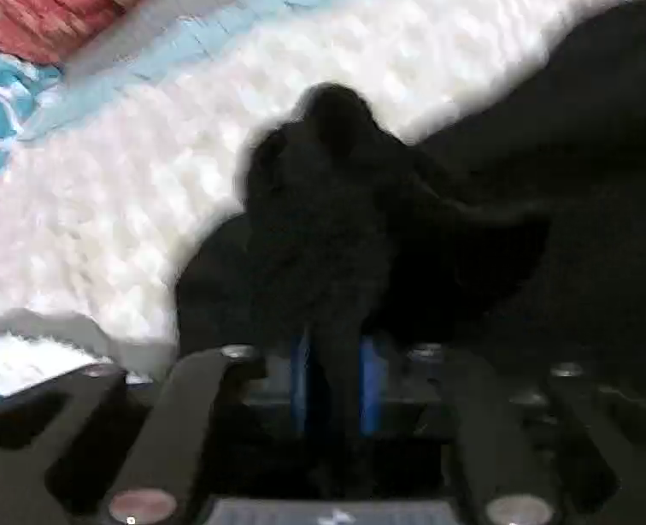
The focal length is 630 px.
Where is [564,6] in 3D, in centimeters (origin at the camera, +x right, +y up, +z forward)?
(11.2, 11.5, 26.2)

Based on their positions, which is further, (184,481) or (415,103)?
(415,103)

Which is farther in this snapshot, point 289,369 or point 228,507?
point 289,369

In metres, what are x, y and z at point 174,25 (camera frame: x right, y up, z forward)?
(-0.153, 0.239, 0.607)

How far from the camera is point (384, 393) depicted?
0.313 ft

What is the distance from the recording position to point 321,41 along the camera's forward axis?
0.384 metres

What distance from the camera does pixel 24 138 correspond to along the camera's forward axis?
73.8cm

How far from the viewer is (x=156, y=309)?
0.969ft

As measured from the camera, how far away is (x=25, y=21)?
2.610 feet

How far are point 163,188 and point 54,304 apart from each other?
9.7 cm

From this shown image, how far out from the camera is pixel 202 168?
0.354m

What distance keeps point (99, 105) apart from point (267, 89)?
0.977 ft

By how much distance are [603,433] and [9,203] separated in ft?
2.089

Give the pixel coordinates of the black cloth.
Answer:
[337, 172]

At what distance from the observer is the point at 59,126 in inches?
25.88

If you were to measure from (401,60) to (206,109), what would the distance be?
155 mm

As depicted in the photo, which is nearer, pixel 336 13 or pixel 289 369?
pixel 289 369

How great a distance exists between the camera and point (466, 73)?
277 millimetres
